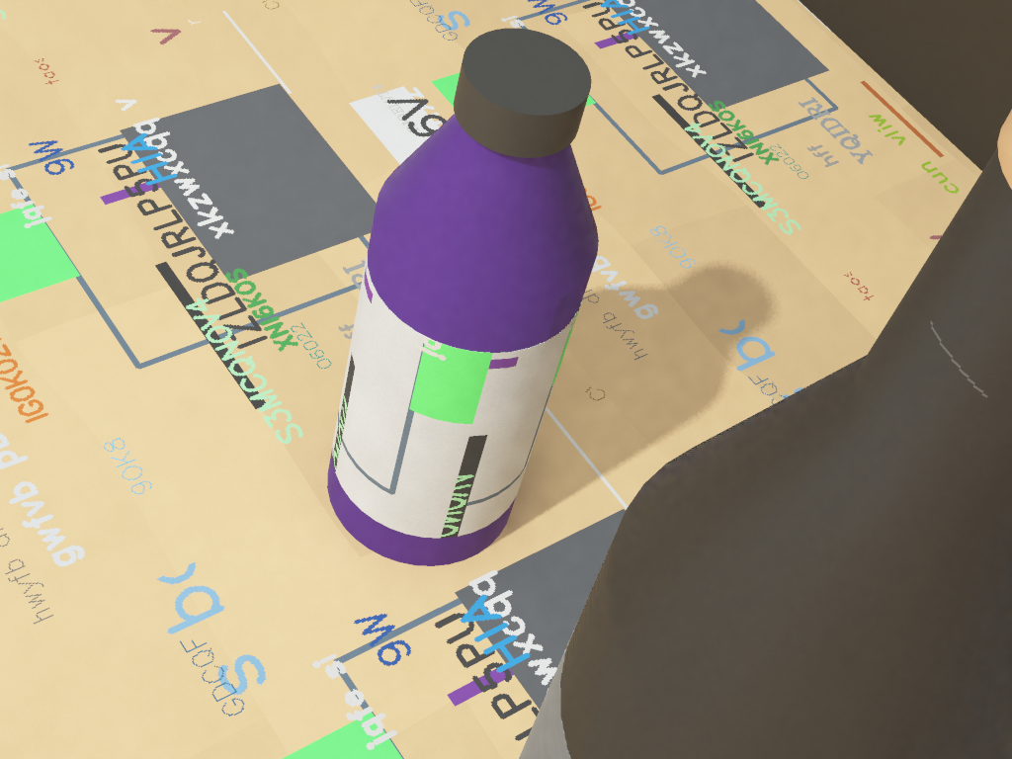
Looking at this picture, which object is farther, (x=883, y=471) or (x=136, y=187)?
(x=136, y=187)

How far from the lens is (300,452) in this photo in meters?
0.496

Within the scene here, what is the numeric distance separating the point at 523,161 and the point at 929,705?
0.184m

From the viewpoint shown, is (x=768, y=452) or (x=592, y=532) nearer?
(x=768, y=452)

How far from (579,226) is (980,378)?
20.5 cm

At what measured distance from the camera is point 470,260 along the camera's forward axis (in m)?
0.387

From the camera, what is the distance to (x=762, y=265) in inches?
23.10

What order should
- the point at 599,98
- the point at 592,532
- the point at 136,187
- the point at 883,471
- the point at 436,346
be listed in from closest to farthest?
1. the point at 883,471
2. the point at 436,346
3. the point at 592,532
4. the point at 136,187
5. the point at 599,98

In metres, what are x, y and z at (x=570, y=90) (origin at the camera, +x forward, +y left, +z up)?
(0.371, -0.015, 0.066)

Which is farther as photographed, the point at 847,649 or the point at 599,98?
the point at 599,98

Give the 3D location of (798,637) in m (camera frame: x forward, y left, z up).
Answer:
(0.230, -0.041, -0.036)

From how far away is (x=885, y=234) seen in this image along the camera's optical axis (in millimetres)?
610

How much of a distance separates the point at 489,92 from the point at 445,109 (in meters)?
0.247

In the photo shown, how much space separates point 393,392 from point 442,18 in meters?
0.261

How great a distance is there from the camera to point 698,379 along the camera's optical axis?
546mm

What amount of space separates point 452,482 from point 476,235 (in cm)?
8.8

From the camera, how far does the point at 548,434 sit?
51.9 cm

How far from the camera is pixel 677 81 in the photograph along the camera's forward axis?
2.114ft

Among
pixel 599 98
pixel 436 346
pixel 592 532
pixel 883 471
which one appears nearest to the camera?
pixel 883 471

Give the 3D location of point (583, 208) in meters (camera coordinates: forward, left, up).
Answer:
(0.399, -0.019, 0.042)

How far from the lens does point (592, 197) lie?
593 mm

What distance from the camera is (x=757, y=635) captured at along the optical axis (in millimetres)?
234

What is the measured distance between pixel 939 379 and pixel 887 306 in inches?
15.36
